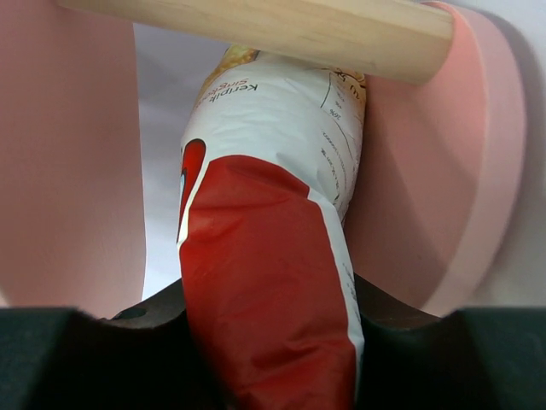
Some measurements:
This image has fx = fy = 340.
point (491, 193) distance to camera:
11 centimeters
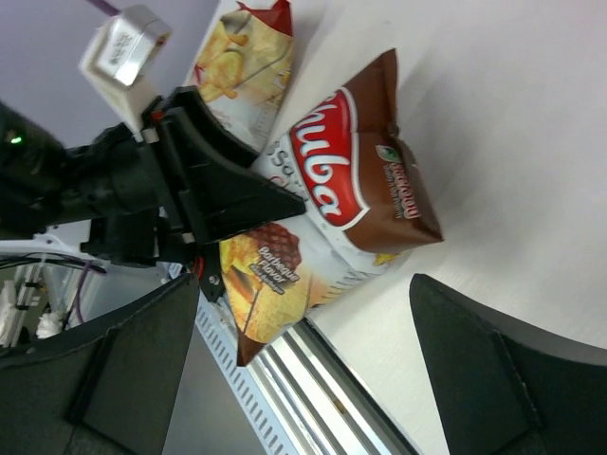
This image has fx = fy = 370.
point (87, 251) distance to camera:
42 centimeters
